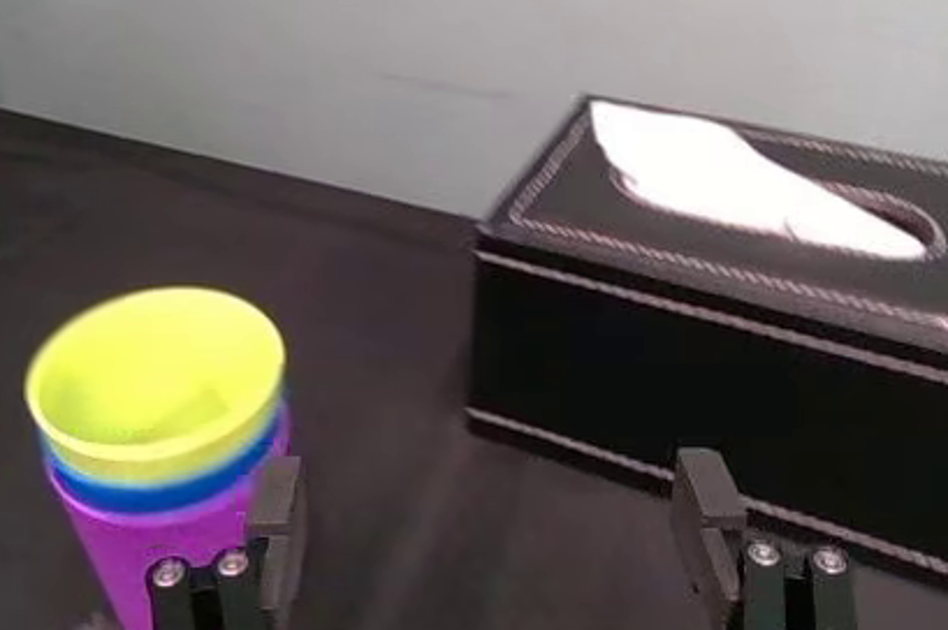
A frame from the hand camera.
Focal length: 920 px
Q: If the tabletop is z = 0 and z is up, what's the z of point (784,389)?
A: roughly 6.6 cm
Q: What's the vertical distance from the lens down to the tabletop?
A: roughly 26.2 cm
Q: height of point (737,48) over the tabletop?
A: roughly 2.9 cm
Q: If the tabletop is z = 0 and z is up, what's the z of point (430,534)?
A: roughly 0.0 cm
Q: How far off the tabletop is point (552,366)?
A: roughly 4.7 cm
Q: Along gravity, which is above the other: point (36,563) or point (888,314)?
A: point (888,314)
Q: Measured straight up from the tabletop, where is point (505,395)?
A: roughly 2.6 cm
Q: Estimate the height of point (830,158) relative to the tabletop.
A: roughly 9.8 cm
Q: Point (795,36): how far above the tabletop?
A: roughly 4.5 cm
